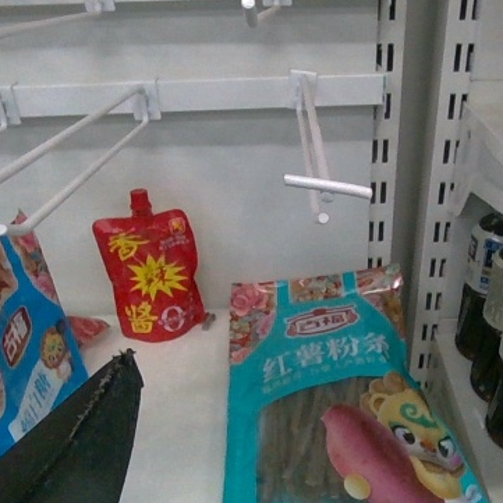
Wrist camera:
Operator: Does the TCP fall short of the snack bag near column 349, row 478 after 30 centimeters along its heading?
Robot: No
Operator: In the gripper frame, how far must I translate up or down so I'm aligned with the snack bag near column 349, row 478?
Robot: Estimate: 28.4 centimeters down.
